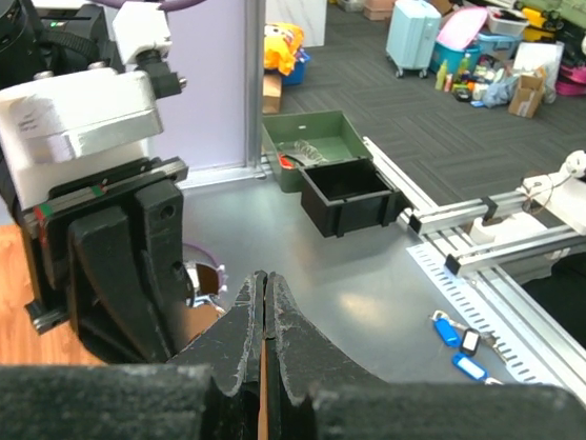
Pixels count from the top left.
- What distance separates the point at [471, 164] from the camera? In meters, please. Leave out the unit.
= 2.596
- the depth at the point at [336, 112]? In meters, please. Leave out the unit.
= 1.021
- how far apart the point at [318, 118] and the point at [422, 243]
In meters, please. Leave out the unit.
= 0.383
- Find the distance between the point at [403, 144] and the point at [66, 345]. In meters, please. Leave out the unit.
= 2.415
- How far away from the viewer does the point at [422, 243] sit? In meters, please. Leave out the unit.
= 0.797
